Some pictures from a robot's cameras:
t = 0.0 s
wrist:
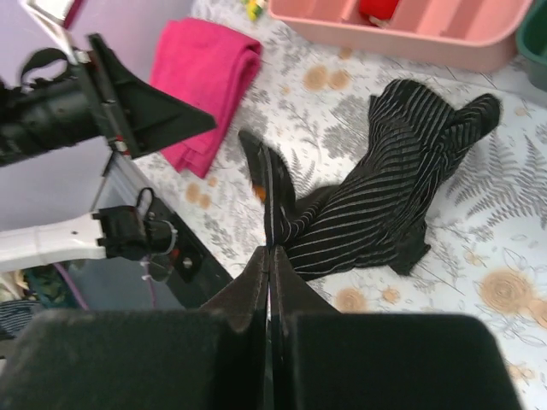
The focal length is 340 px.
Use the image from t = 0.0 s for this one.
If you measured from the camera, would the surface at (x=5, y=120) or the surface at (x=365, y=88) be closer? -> The surface at (x=5, y=120).
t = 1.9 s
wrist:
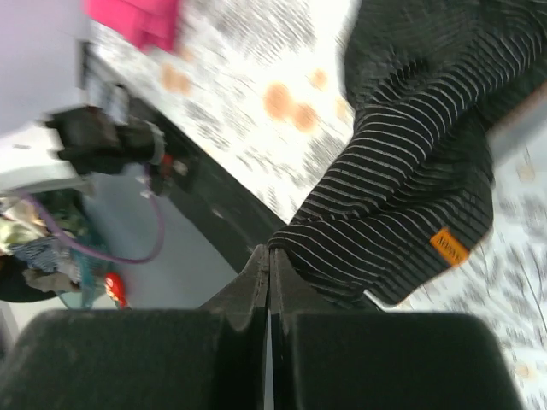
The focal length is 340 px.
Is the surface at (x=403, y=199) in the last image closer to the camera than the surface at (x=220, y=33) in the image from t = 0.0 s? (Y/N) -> Y.
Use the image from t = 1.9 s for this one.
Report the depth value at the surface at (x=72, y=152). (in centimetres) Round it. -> ~41 centimetres.
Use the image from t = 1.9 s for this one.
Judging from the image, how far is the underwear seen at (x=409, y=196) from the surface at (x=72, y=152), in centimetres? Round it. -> ~40 centimetres.
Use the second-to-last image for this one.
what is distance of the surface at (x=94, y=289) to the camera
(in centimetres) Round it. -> ~82 centimetres.
